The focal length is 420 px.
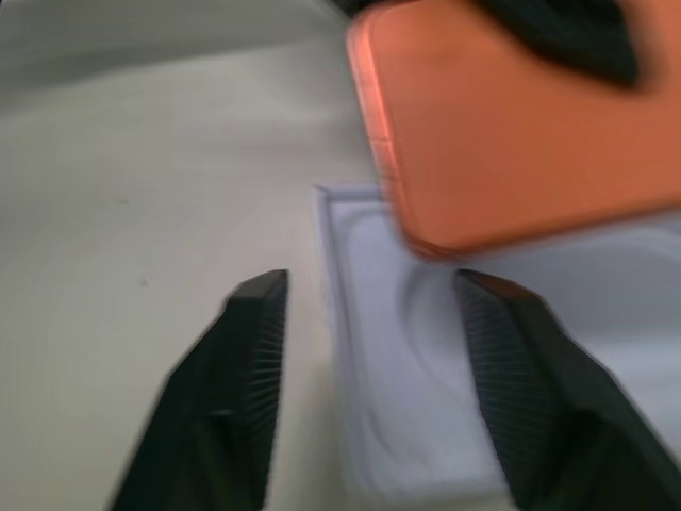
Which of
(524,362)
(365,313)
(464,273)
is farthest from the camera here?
(365,313)

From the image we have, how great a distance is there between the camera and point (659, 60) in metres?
0.115

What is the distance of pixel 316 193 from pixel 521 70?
3.27 inches

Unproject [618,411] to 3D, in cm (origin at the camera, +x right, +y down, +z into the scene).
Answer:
(4.1, 2.3, 6.0)

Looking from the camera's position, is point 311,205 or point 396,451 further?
point 311,205

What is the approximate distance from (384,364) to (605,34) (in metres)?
0.110

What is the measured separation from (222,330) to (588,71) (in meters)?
0.116

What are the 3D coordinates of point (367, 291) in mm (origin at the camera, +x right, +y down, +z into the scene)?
(11, 13, 147)

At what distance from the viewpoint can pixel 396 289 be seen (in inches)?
5.84

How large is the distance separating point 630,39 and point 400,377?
11.4cm

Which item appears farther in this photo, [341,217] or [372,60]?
[341,217]

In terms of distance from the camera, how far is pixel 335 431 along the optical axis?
0.118m

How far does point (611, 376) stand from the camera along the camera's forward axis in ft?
0.207

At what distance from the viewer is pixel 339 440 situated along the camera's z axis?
0.117 meters

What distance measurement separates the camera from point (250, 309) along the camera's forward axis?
75 mm

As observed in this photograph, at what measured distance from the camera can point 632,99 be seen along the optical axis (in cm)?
11.3

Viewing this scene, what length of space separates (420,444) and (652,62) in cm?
12.4

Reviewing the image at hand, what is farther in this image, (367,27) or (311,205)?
(311,205)

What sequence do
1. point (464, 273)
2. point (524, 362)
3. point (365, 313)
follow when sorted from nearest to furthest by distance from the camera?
point (524, 362) → point (464, 273) → point (365, 313)

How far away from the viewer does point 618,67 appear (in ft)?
0.360

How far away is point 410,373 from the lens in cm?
13.2

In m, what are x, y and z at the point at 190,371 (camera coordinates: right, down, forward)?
(-0.023, 0.018, 0.066)

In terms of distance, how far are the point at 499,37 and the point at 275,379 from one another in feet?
0.357
